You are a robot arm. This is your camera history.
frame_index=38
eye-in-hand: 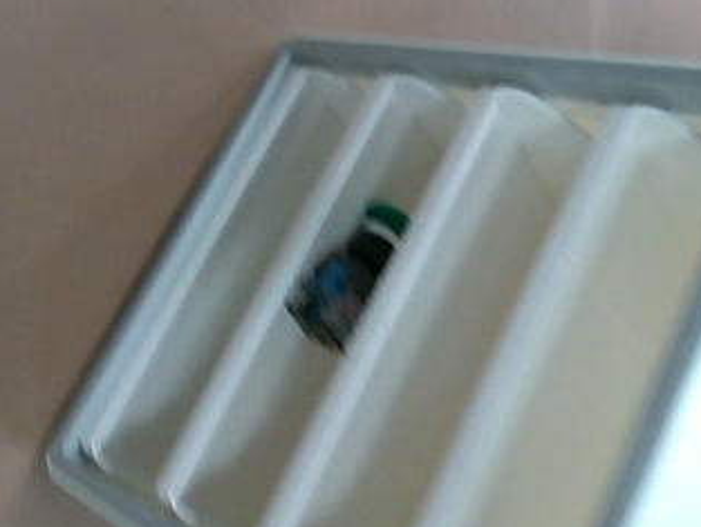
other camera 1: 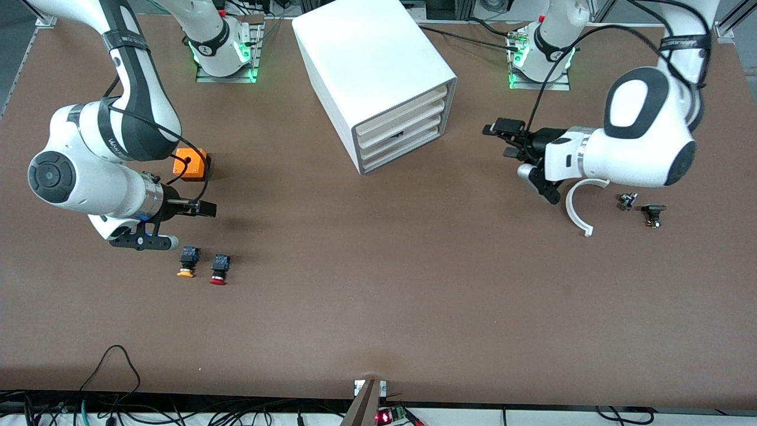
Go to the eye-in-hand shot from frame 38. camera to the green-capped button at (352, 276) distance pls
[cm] 44.9 centimeters
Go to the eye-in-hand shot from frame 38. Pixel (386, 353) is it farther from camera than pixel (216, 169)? no
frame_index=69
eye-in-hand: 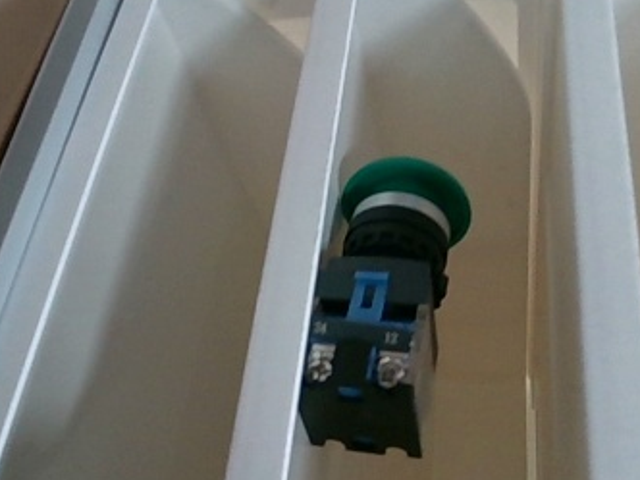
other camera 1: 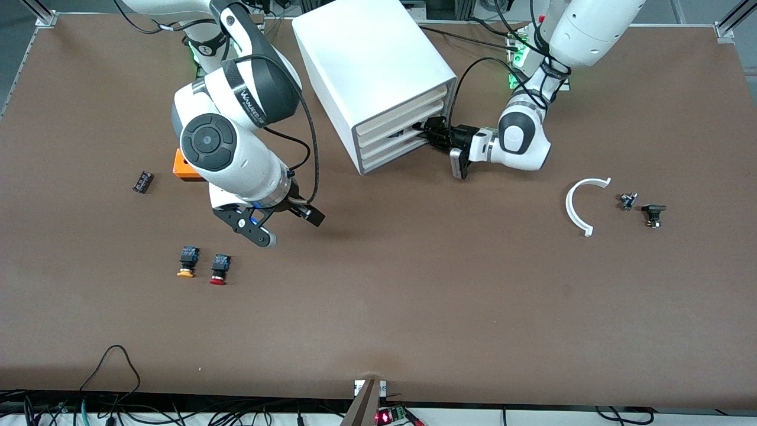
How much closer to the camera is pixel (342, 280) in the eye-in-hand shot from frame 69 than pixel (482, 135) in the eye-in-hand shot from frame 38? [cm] 24.2 centimeters
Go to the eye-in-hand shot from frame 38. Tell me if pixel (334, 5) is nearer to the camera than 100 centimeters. yes
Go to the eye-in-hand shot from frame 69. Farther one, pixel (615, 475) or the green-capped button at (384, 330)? the green-capped button at (384, 330)
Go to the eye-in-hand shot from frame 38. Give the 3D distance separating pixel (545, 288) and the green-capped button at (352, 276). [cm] 11.1 centimeters
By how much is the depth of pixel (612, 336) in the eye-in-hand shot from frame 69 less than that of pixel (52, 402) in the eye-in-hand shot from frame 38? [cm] 31.2 centimeters
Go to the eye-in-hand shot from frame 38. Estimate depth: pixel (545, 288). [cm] 37.4 centimeters
